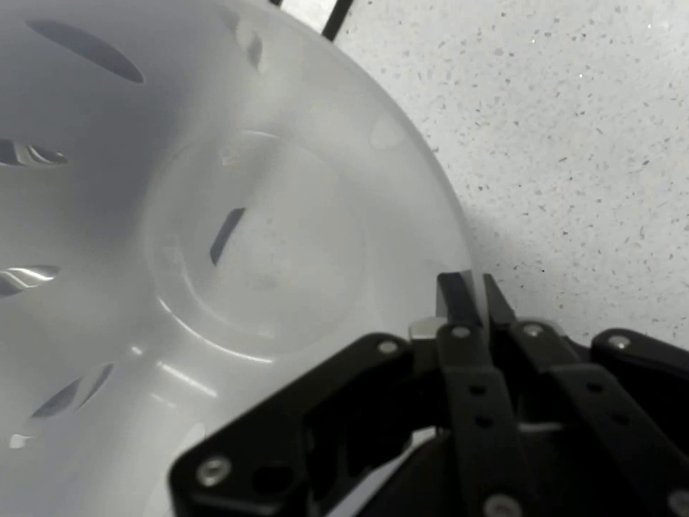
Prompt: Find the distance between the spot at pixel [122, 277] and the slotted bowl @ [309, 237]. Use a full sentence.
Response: The actual distance between the spot at pixel [122, 277] and the slotted bowl @ [309, 237] is close to 8.5 cm.

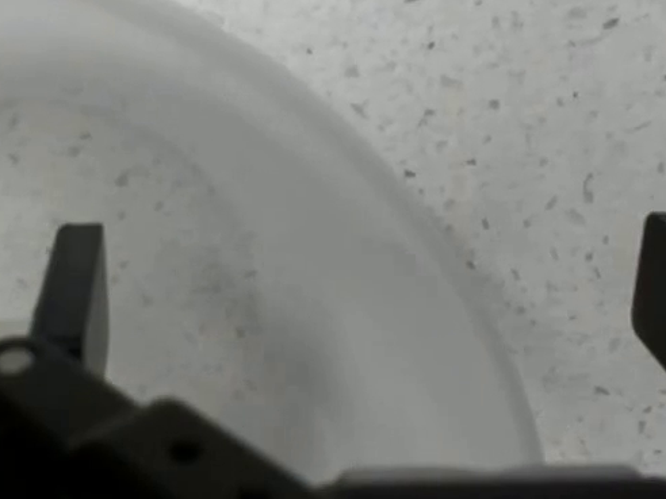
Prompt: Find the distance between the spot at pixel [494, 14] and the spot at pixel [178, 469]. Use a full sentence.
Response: The actual distance between the spot at pixel [494, 14] and the spot at pixel [178, 469] is close to 14.6 cm.

